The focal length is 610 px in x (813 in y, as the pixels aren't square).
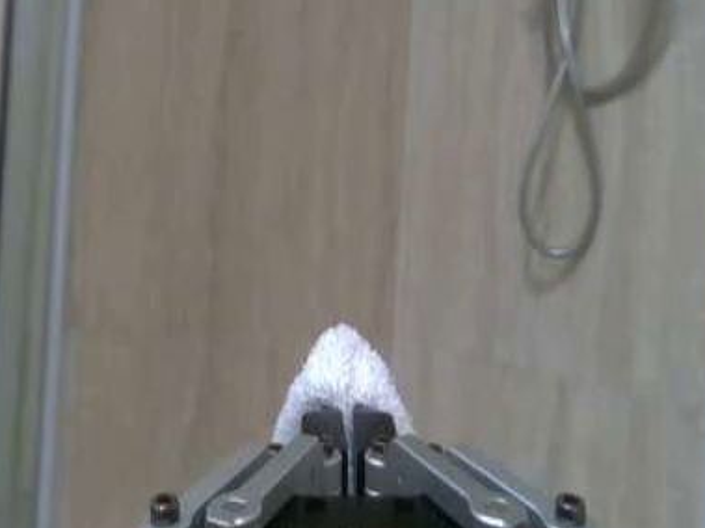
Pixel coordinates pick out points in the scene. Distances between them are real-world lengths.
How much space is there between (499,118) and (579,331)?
337mm

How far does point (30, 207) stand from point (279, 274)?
0.668m

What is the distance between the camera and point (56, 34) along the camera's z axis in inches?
20.10

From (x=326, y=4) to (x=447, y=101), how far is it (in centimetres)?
29.1

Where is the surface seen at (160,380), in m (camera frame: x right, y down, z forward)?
(-0.330, 0.149, 1.028)

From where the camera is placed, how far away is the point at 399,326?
1.317 m

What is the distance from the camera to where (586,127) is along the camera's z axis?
1.036m

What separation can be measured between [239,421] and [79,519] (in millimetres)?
299

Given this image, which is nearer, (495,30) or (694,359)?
(694,359)

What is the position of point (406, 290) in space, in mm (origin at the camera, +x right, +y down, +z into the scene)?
(113, 42, 1310)

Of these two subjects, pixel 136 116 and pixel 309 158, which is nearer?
pixel 136 116

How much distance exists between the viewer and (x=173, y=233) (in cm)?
103.3

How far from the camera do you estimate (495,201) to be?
1159 mm

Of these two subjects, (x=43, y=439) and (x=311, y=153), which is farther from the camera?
(x=311, y=153)

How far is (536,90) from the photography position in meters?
1.111

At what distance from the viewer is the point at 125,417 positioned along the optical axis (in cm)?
99.0

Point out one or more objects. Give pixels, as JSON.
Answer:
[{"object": "towel", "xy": [341, 372]}]

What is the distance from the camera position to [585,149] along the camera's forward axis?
1.037 metres
